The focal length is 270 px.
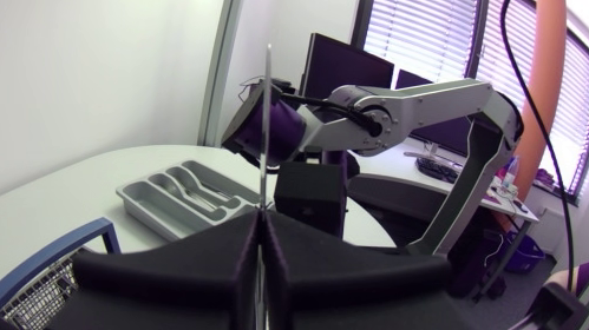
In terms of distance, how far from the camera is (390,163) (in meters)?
1.433

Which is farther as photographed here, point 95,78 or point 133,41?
point 133,41

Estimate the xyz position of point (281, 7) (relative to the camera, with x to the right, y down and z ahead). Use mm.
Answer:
(-76, -1297, 1938)

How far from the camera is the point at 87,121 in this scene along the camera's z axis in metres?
0.641

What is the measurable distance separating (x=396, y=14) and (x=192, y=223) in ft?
7.674

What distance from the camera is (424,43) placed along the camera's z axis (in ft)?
6.671

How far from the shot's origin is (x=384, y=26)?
6.729 feet

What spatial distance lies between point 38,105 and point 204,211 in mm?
539

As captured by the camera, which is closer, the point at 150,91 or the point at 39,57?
the point at 39,57

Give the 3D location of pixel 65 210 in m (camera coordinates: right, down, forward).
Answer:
(-0.518, 0.119, 0.443)

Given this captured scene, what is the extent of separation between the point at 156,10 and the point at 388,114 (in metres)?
0.916

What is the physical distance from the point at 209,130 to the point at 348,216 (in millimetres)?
616

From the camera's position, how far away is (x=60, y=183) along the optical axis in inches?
20.03

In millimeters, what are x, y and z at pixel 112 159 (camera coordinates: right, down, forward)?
(-570, -8, 705)

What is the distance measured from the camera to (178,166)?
0.683m

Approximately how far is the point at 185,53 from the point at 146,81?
0.845 ft

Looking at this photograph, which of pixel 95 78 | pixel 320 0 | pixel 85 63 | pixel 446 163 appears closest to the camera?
pixel 85 63

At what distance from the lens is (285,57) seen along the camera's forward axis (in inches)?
81.65

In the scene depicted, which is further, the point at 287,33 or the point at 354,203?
the point at 287,33

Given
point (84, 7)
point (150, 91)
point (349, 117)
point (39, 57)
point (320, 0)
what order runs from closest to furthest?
point (349, 117) < point (39, 57) < point (84, 7) < point (150, 91) < point (320, 0)

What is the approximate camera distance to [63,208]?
0.444 m

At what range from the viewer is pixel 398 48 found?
210.0 cm

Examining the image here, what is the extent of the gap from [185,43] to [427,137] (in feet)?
5.069
